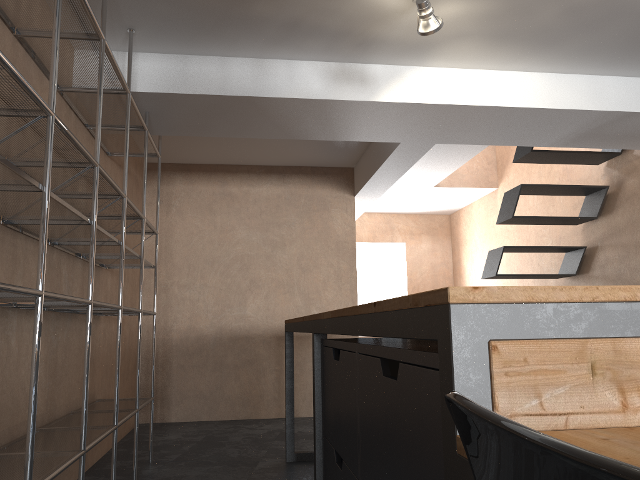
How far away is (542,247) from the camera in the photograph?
5.06m

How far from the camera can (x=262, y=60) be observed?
336 cm

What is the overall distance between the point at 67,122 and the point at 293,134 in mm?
1508

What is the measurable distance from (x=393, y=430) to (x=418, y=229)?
7.45 meters

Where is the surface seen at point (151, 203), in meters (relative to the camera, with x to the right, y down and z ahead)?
(-1.71, -0.36, 5.61)

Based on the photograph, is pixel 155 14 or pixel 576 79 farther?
pixel 576 79

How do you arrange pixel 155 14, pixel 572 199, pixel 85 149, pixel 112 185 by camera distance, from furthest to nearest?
1. pixel 572 199
2. pixel 155 14
3. pixel 112 185
4. pixel 85 149

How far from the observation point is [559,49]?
3312mm

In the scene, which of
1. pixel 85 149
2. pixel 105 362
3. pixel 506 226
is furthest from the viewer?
pixel 506 226

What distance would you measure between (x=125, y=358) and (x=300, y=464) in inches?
75.5

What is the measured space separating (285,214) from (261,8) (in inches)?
122

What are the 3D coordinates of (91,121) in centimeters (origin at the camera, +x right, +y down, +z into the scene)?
(-139, -72, 338)

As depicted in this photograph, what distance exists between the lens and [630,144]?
4.32 meters

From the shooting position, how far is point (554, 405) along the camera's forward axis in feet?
2.58

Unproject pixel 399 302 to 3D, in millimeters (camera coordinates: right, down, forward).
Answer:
(149, 120, 1038)

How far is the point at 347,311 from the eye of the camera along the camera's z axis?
155 cm

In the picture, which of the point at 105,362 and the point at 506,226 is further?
the point at 506,226

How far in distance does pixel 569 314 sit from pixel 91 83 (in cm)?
273

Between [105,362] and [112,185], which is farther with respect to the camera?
[105,362]

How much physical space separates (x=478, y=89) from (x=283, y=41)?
1.28m

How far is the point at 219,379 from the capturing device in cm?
543

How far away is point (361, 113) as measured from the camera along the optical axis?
3.61m

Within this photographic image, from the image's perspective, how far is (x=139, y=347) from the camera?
10.8 feet
